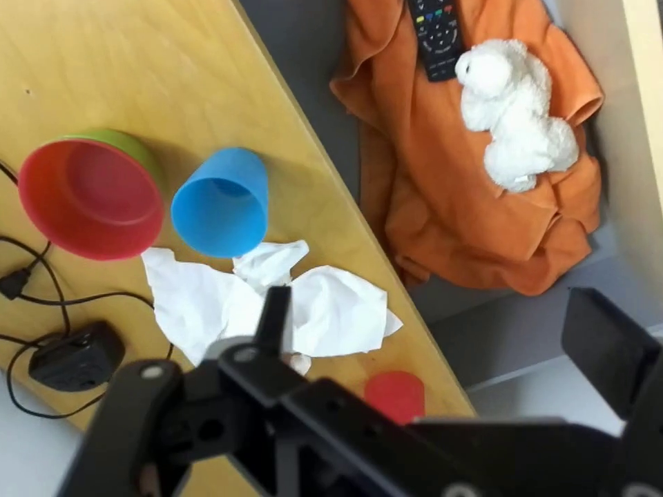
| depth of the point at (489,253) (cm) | 77.4 |
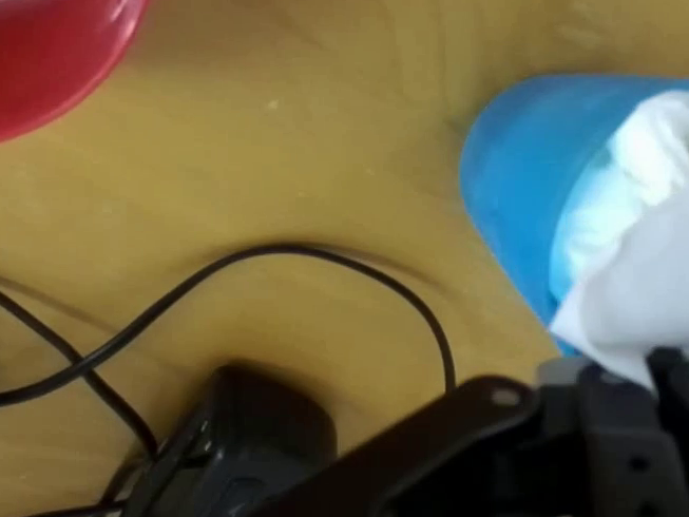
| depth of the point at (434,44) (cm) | 22.5 |
